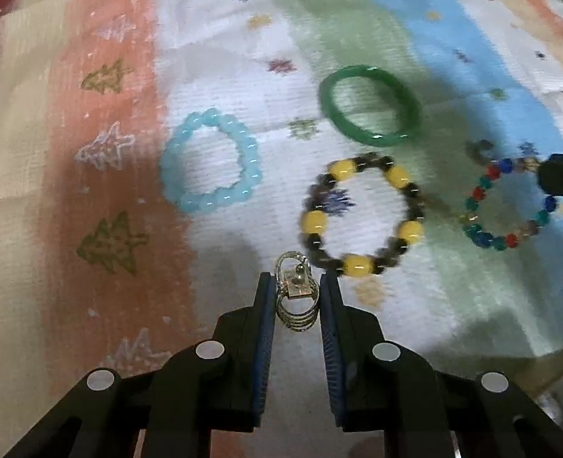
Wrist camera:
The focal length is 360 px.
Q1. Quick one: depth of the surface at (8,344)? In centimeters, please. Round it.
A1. 15 centimeters

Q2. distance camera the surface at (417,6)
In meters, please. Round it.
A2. 0.31 meters

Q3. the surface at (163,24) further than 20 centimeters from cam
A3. Yes

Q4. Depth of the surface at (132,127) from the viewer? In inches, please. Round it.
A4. 8 inches

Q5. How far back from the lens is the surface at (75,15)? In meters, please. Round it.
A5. 0.26 meters

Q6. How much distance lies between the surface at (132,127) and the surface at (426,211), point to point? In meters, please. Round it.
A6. 0.20 meters

